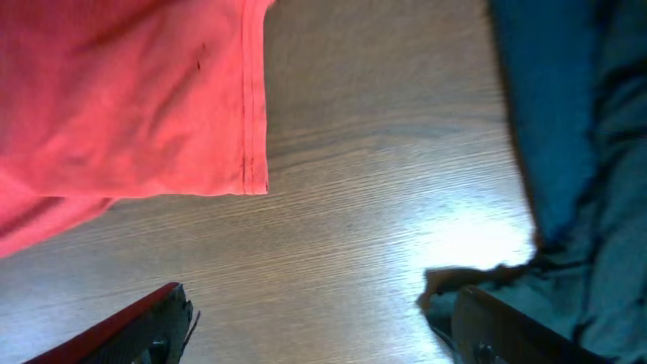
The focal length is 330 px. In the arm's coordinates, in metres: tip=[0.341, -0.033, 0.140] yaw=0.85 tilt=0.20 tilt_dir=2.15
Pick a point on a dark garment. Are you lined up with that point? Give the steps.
Dark garment: at (571, 43)
Spot straight below the gripper: (310, 181)
Error right in the picture: about 0.167 m
Error up in the picture: about 0.095 m
Picture right, in the arm's axes = (cos(yaw), sin(yaw)) = (cos(0.85), sin(0.85)) = (0.660, 0.751)
Picture up, in the arm's axes = (-sin(yaw), cos(yaw)) = (-0.751, 0.660)
Move = error right * picture right + error up * picture up = 0.167 * (0.660, 0.751) + 0.095 * (-0.751, 0.660) = (0.039, 0.188) m
Target = tip + move = (0.341, -0.033) + (0.039, 0.188) = (0.380, 0.155) m
Distance to move = sqrt(0.039^2 + 0.188^2) = 0.192 m
Lined up (within 0.02 m)? 0.192 >= 0.02, so no
